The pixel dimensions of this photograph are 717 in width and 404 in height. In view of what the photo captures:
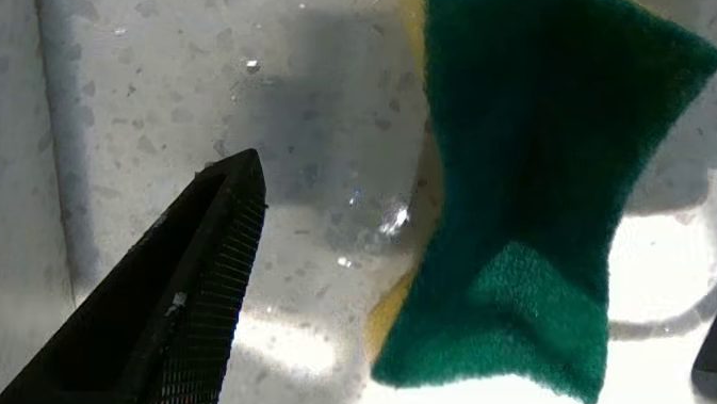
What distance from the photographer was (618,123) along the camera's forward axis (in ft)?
0.377

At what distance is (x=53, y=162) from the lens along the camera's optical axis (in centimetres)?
13.8

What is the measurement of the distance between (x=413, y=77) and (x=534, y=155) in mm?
27

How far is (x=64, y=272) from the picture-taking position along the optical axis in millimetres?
148

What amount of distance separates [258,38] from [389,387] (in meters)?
0.088

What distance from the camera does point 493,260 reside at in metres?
0.140

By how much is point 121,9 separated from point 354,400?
100mm

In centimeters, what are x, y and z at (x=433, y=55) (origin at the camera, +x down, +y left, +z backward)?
(-2.3, -1.2, -11.0)

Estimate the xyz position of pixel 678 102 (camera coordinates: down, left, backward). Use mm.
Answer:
(-17, -53, -108)

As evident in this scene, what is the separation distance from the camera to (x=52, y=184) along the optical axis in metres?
0.138

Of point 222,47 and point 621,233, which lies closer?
point 222,47

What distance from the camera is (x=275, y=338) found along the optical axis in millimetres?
160

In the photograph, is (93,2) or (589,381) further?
(589,381)

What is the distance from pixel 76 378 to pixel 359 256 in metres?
0.074

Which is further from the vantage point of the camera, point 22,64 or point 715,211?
point 715,211

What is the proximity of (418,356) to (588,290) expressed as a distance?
0.039 metres

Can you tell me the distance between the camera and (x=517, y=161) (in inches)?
5.00

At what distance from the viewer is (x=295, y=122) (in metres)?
0.133

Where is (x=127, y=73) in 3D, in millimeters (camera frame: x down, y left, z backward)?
(-22, 39, -128)

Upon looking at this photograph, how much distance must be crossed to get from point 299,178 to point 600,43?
62 mm

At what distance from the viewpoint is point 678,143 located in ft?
0.450
